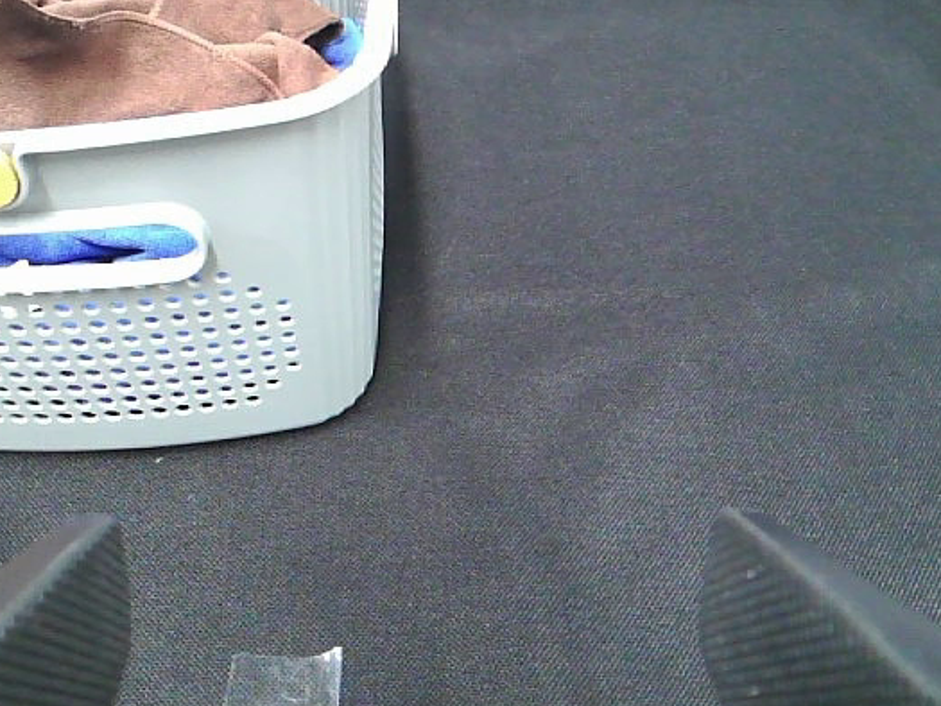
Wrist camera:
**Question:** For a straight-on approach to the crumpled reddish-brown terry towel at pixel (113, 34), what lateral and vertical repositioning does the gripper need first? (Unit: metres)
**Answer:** 0.145 m left, 0.059 m up

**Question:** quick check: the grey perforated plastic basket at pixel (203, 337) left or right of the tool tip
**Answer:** left

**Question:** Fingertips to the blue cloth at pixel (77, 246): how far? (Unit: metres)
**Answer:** 0.258 m

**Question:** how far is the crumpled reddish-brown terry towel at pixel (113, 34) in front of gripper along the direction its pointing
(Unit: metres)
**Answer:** 0.373 m

